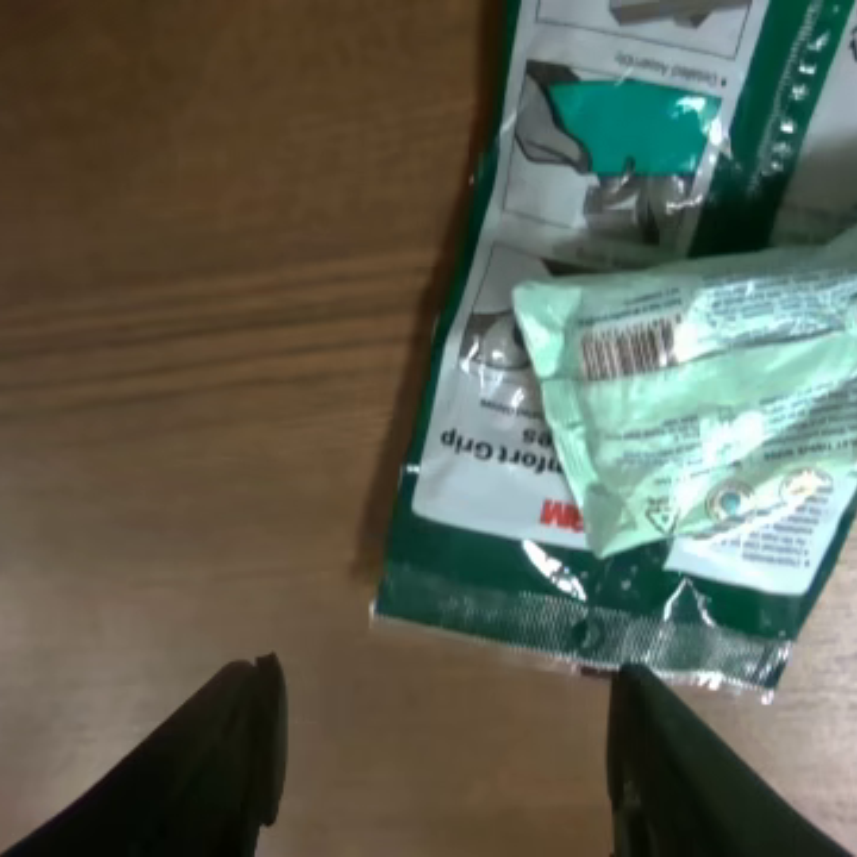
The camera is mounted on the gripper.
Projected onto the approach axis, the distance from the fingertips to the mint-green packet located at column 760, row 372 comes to 0.109 m.
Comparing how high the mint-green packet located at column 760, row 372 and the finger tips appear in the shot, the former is higher.
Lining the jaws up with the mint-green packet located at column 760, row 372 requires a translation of 0.083 m right and 0.004 m up.
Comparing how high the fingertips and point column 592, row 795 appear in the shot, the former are higher.
